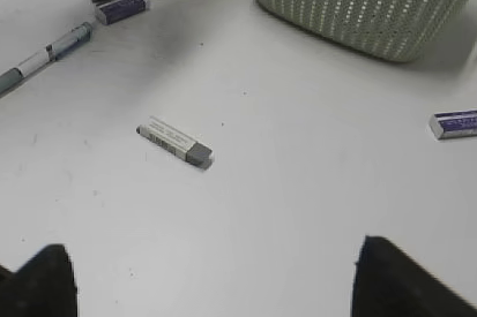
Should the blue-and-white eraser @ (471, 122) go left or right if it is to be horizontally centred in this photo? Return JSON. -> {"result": "left"}
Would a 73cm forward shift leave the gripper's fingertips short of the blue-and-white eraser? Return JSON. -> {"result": false}
